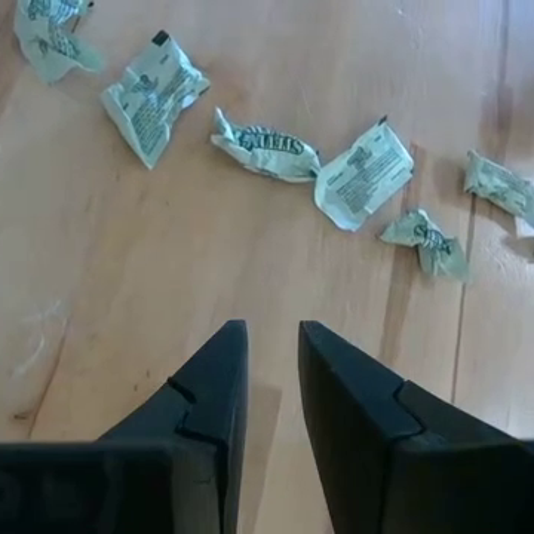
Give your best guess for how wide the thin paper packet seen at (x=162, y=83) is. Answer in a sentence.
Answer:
Edge to edge, the thin paper packet seen at (x=162, y=83) spans 1.1 inches.
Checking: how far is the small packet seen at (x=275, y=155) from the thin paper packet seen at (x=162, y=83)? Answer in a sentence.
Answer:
The actual distance between the small packet seen at (x=275, y=155) and the thin paper packet seen at (x=162, y=83) is close to 2.2 inches.
